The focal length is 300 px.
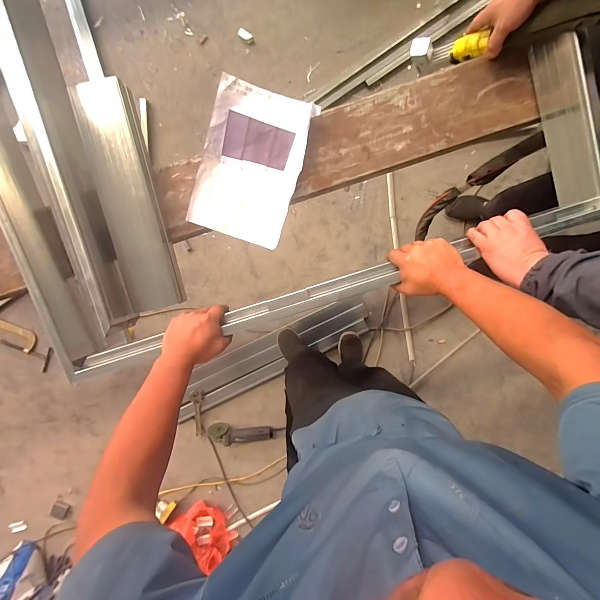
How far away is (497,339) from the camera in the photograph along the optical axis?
14.82 inches

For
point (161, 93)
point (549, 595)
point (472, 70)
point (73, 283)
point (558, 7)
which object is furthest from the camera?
point (161, 93)

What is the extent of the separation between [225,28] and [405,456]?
1.691m

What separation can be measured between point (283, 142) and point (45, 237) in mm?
544

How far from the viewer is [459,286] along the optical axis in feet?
1.493

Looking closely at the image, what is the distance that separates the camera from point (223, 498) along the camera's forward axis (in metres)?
1.595

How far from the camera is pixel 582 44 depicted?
47.8 centimetres

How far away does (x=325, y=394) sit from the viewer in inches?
27.32

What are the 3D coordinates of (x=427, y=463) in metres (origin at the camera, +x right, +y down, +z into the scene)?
(0.118, 0.152, 0.273)

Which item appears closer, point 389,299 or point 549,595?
point 549,595

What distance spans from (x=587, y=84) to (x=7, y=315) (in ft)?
7.208

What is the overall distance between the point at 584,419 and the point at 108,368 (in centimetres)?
170.6

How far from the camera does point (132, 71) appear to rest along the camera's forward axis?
1.296 m

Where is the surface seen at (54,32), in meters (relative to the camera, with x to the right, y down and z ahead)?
(-1.048, -1.142, 1.273)

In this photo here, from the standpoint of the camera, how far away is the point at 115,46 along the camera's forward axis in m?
1.294

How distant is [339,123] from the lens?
59.8cm

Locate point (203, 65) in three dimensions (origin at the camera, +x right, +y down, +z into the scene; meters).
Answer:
(-0.420, -1.028, 1.291)

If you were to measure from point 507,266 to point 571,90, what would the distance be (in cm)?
35.1

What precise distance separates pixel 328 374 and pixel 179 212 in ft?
1.663

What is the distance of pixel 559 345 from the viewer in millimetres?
299

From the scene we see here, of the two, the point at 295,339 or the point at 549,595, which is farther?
the point at 295,339

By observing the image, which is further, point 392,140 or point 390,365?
point 390,365

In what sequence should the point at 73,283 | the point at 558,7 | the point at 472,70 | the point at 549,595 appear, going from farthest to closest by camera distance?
1. the point at 73,283
2. the point at 472,70
3. the point at 558,7
4. the point at 549,595
